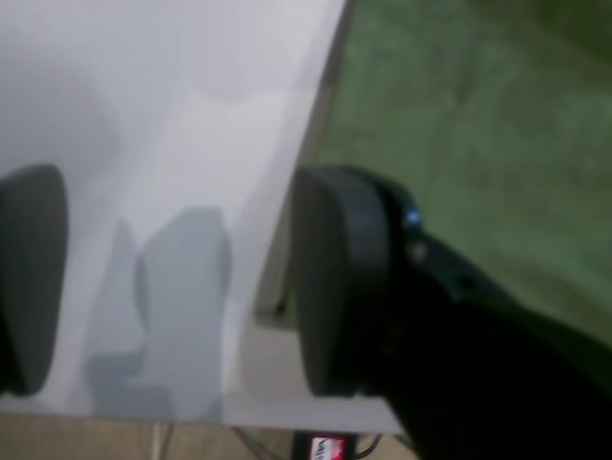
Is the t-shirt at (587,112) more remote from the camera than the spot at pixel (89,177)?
yes
